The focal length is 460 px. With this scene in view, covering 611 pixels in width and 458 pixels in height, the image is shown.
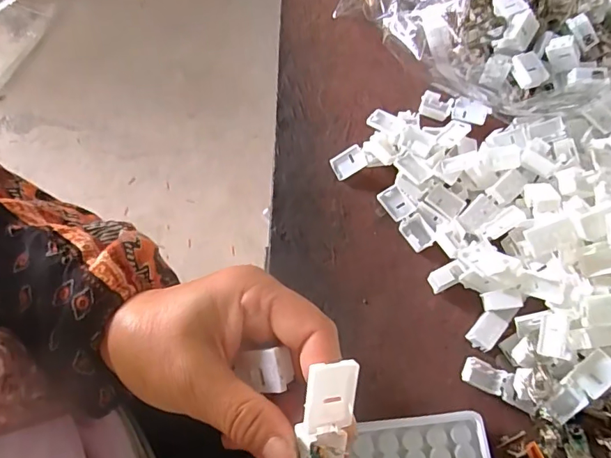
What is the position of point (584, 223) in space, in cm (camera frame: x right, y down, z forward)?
(17.5, -0.3, 28.9)

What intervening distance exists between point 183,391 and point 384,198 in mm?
232

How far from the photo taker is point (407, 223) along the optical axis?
0.364m

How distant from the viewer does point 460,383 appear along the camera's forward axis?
1.063 feet

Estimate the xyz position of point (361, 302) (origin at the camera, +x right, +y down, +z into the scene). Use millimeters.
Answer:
(42, 55, 346)

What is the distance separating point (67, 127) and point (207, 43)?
17.75 inches

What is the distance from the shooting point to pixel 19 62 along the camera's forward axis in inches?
52.15

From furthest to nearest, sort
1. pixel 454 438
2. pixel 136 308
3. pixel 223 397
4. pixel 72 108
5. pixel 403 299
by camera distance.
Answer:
pixel 72 108 → pixel 403 299 → pixel 454 438 → pixel 136 308 → pixel 223 397

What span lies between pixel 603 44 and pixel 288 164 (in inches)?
11.13

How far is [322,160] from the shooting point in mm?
389

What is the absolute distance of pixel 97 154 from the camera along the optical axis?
1202 mm

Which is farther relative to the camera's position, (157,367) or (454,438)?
(454,438)

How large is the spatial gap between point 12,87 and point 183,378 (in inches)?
55.61

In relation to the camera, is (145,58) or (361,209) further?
(145,58)

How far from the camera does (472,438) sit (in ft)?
0.971

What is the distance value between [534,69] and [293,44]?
0.688 feet

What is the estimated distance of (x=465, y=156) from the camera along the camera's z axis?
1.177ft

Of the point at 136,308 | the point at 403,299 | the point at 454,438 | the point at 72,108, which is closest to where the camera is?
the point at 136,308

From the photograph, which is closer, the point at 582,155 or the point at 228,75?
the point at 582,155

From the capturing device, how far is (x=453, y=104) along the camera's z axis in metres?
0.402

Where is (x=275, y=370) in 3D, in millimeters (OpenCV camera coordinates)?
(-13, 62, 201)

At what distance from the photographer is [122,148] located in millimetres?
1215

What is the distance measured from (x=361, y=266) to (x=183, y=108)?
3.430 feet
